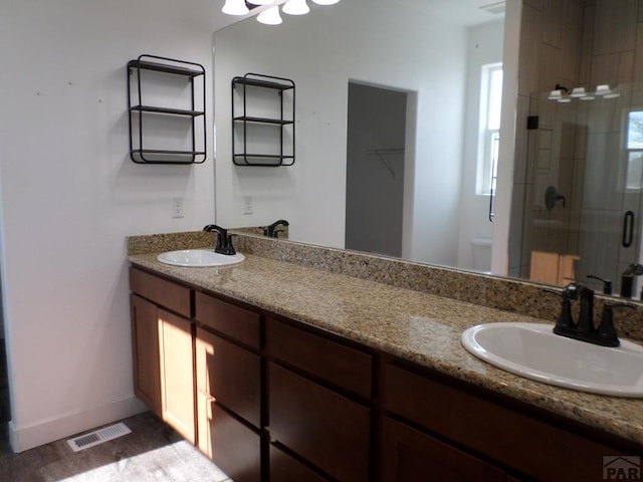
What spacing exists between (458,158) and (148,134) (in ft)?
5.22

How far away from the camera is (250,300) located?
1.71 metres

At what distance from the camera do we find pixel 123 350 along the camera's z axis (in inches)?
102

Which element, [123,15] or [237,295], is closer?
[237,295]

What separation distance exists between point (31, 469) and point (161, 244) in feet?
3.81

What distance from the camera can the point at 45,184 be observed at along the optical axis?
88.4 inches

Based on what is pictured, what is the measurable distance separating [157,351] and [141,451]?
0.46 m

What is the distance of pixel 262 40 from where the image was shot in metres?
2.57

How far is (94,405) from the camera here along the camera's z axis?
252 cm

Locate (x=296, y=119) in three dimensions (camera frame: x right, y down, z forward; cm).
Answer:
(-13, -62, 252)

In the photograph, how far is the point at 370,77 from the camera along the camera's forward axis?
6.86ft

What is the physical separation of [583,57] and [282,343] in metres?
1.23

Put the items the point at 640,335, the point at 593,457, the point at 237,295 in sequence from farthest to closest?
the point at 237,295, the point at 640,335, the point at 593,457

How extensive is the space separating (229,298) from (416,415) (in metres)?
0.90

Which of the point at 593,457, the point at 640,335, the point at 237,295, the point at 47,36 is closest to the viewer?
the point at 593,457

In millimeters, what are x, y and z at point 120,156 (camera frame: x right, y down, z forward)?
(-994, -419, 2443)

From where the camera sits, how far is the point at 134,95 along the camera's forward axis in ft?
8.07

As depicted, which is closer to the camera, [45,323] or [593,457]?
[593,457]

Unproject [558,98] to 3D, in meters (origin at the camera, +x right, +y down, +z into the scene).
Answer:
(0.70, -0.42, 1.46)

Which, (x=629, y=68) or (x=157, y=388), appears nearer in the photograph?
(x=629, y=68)

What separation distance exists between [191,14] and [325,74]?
87 cm

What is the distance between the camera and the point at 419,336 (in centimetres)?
130

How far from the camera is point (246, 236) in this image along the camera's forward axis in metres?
2.73
